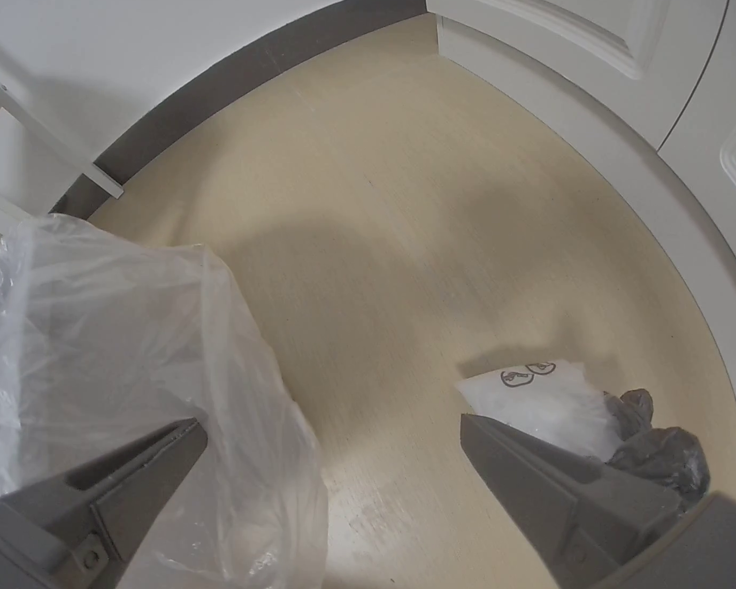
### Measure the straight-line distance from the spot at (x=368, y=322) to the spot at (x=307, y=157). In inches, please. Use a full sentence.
The estimated distance from the spot at (x=307, y=157) to the spot at (x=368, y=322) is 10.3 inches.

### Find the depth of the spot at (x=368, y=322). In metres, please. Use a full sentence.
Along the camera's viewing axis, the spot at (x=368, y=322) is 0.273 metres out.

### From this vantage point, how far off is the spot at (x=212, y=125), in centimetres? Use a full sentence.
In this image, the depth of the spot at (x=212, y=125) is roughly 46.6 centimetres.

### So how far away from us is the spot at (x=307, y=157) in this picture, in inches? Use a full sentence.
Measured from the camera, the spot at (x=307, y=157) is 14.5 inches away.

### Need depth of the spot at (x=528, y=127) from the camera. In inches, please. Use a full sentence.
The estimated depth of the spot at (x=528, y=127) from the camera is 12.6 inches.

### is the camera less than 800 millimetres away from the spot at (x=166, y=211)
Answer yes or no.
yes

